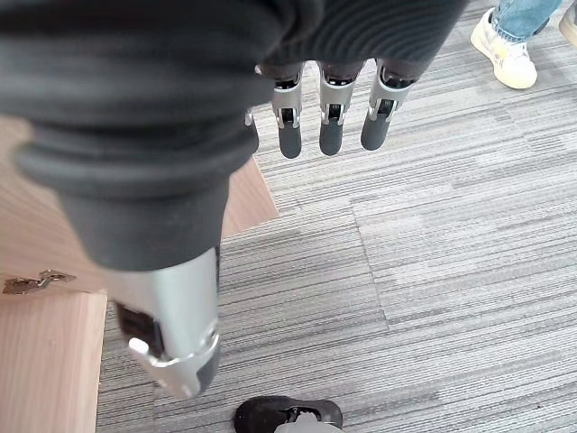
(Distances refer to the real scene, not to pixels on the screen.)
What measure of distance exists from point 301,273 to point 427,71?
2.048 feet

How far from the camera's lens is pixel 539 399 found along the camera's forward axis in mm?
435

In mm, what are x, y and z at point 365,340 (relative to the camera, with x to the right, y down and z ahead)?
(157, 190, 492)

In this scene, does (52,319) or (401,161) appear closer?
(52,319)

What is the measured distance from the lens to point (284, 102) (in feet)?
0.49

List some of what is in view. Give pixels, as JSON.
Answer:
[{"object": "carpet", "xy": [433, 253]}]

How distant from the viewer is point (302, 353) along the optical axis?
0.49m

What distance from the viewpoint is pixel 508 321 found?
0.48 metres

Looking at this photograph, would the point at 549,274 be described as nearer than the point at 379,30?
No

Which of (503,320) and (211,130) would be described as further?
(503,320)

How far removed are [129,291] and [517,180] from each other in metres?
0.74

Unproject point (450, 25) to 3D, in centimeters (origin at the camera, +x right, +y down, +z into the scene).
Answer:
(4.9, -5.7, 7.8)

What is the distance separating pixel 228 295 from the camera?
0.55 meters

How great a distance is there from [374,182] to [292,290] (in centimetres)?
29.3

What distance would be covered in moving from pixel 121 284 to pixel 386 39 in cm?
9.1

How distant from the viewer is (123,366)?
50.7 cm

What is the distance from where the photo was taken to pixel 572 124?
60.8 centimetres

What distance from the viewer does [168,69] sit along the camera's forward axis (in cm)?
4.5
